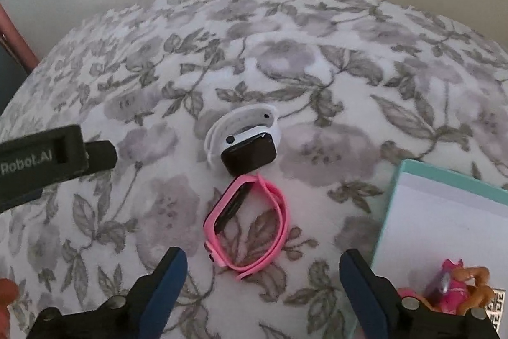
How wide is the pink watch at (243, 183), so I know how far to open the claw (mm)? Tell me briefly.
The pink watch at (243, 183) measures 48 mm across.
How far into the scene is the pink watch at (243, 183), counting from the camera (mm)? Tell me briefly.
Along the camera's viewing axis, the pink watch at (243, 183) is 161 mm out.
Tell me how far into the scene the flowery bedspread at (371, 83) sits, measured from the camera. Give it in mm. Tell me briefly.
From the viewpoint of this photo, the flowery bedspread at (371, 83) is 200 mm away.
